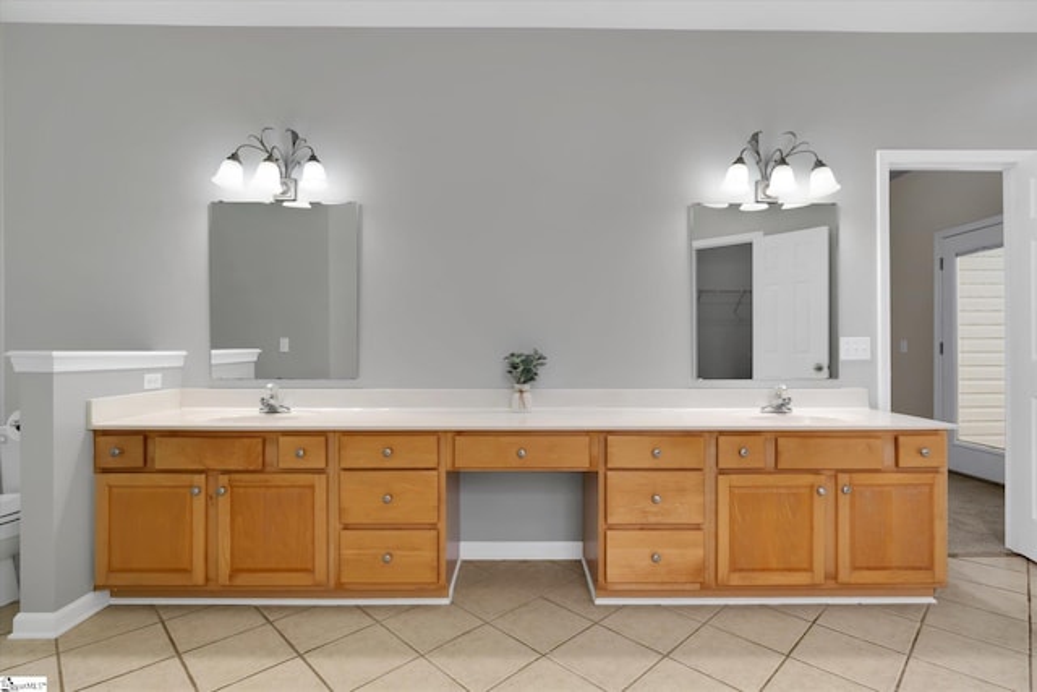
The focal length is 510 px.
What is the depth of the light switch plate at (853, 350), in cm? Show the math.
Opposite edges: (839, 348), (871, 348)
Physical size ≈ 16.4 cm
Apparent size = 871 - 839 = 32 px
Depth = focal length × physical size / apparent size = 510 × 16.4 / 32 = 261.4 cm
